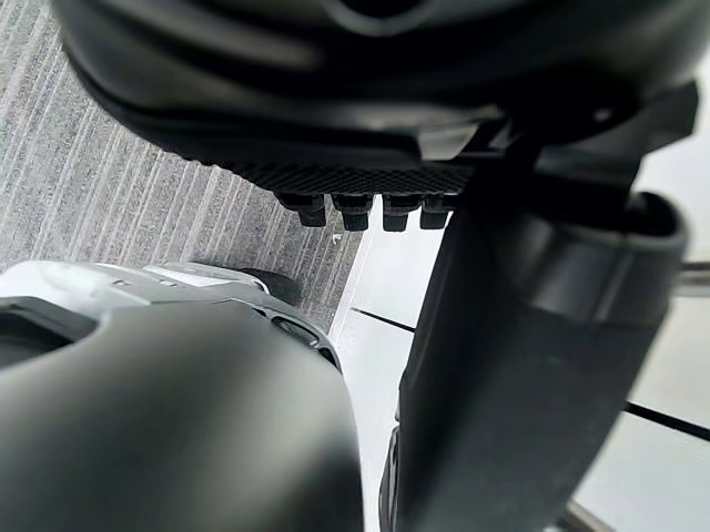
Measured from the camera, is the spot at pixel x=220, y=447 farther than the floor near x=166, y=200?
Answer: No.
Which one's nearer, the spot at pixel x=287, y=493 or the spot at pixel x=298, y=396?
Answer: spot at pixel x=287, y=493
Need the camera-distance difference: the spot at pixel x=112, y=227 minus the spot at pixel x=232, y=377. In cm, please. Just the number.
Answer: 46.7
Is the camera more than 20 cm away from the spot at pixel x=41, y=353?
Answer: No.
If I drew a straight line from the floor near x=166, y=200 to the spot at pixel x=262, y=370, how long would it be (cm)? Just the number.
Answer: 59.1
